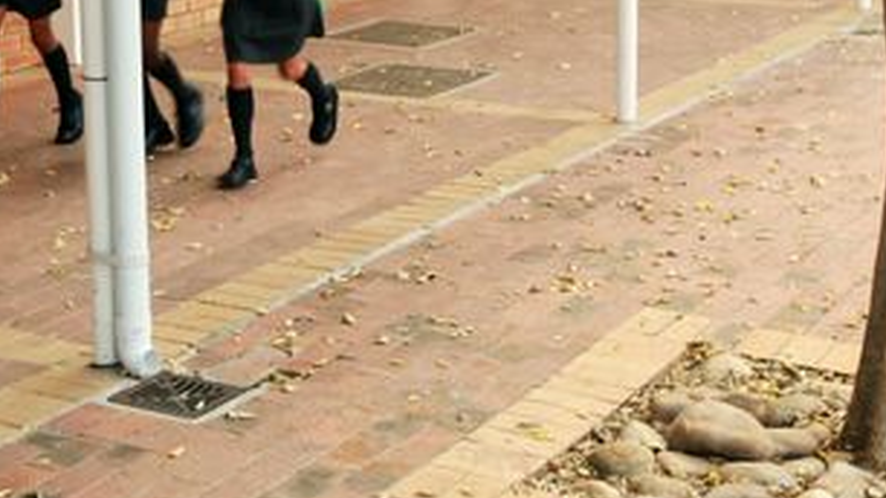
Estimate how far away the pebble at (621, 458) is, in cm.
508.6
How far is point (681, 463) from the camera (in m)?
5.121
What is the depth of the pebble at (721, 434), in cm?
519.5
